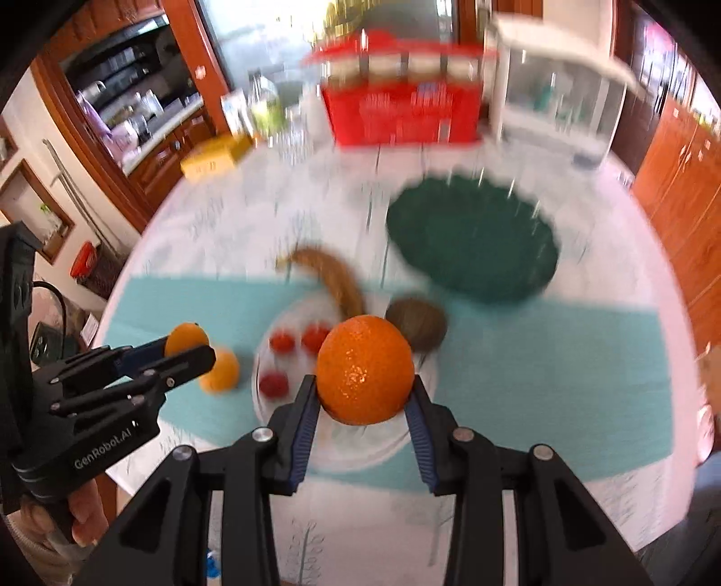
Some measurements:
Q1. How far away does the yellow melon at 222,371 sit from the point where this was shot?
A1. Looks like 26.5 cm.

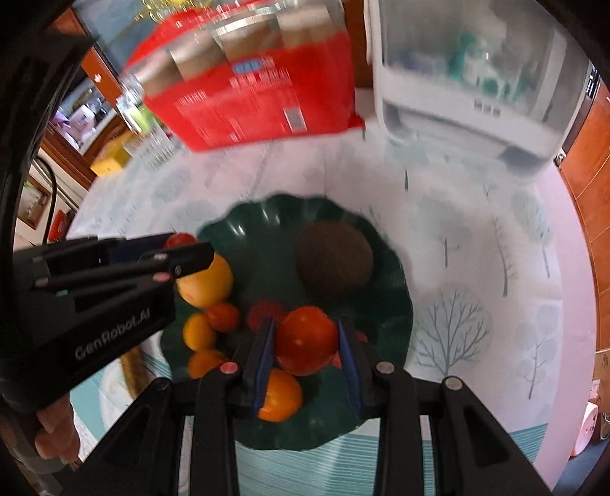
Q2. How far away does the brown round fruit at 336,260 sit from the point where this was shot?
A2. Looks like 16.4 cm.

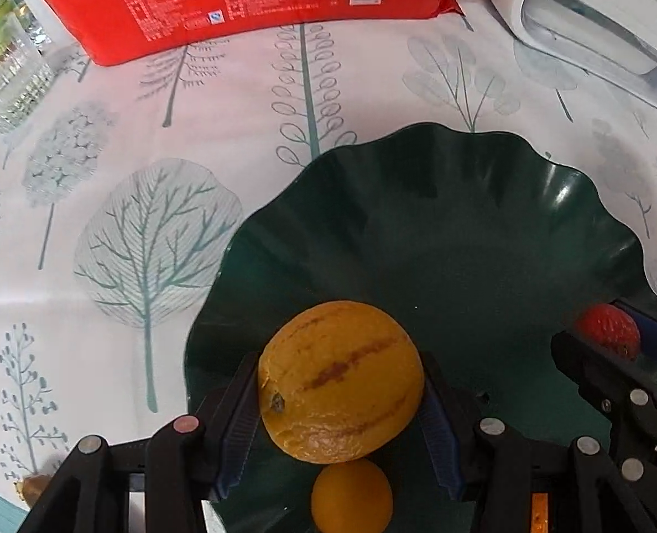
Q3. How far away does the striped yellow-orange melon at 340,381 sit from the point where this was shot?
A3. Looks like 8.4 cm.

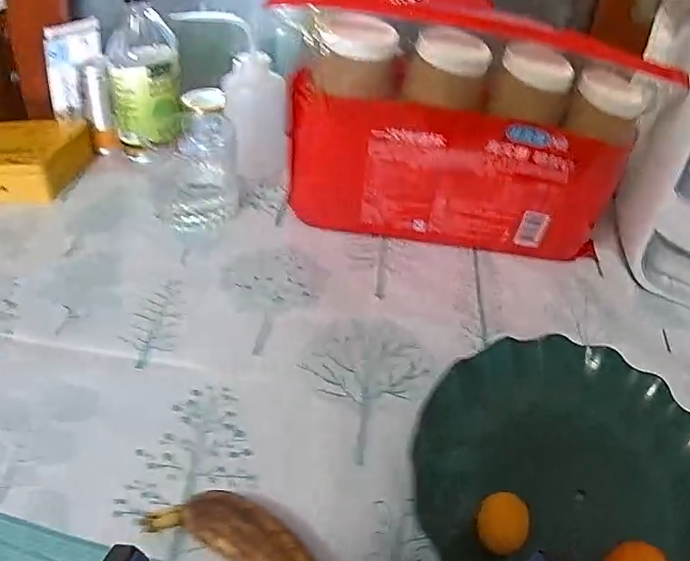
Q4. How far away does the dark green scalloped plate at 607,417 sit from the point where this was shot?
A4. Looks like 37.1 cm.

